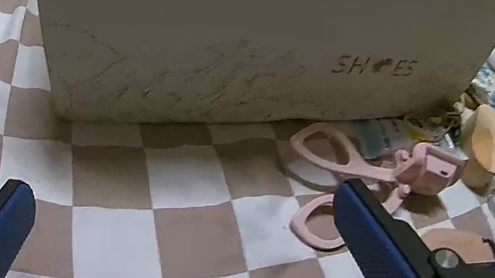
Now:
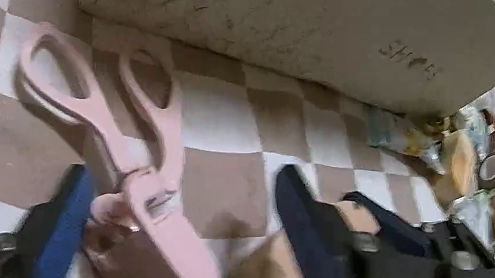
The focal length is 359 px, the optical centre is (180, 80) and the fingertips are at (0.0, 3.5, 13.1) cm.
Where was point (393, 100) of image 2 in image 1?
[384, 106]
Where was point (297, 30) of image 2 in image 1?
[239, 83]
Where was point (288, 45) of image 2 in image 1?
[240, 97]
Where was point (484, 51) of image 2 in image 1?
[458, 25]
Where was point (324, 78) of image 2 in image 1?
[295, 113]
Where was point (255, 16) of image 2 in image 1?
[192, 85]
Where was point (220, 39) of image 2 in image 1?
[178, 111]
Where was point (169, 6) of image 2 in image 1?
[123, 98]
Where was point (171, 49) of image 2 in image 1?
[140, 131]
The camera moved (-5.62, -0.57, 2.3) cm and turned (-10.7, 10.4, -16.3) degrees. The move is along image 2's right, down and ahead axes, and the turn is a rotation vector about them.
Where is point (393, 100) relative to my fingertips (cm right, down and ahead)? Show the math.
Same point in image 1: (384, 106)
Lens distortion: too large to triangulate
Depth ≈ 22.1 cm
Right of the camera ≈ 15.0 cm
Down from the camera ≈ 1.4 cm
From the fingertips = (right, down, depth) - fingertips = (15.0, 1.4, 22.1) - (0.0, 3.5, 13.1) = (15.0, -2.1, 9.0) cm
Is that point where the fingertips would close? no
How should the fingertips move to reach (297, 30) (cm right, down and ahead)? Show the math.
Same point in image 1: (239, 83)
Lens distortion: small
Without the rotation = (239, 83) rotated by (10.7, -10.4, 16.3) degrees = (181, 24)
Shift in x = 181 - 297 = -116 px
Pixels from centre = 181 - 180 = 1 px
Depth = (focal length · move right - pixels from centre · move ahead) / shift = (359 · (-5.62) - 1 · 2.3) / (-116) = (-2017.58 - 2.3) / (-116) = -2019.88 / (-116) = 17.4 cm
Right of the camera ≈ 5.9 cm
Down from the camera ≈ -2.5 cm
From the fingertips = (right, down, depth) - fingertips = (5.9, -2.5, 17.4) - (0.0, 3.5, 13.1) = (5.9, -6.0, 4.3) cm
Is that point where the fingertips would close? no
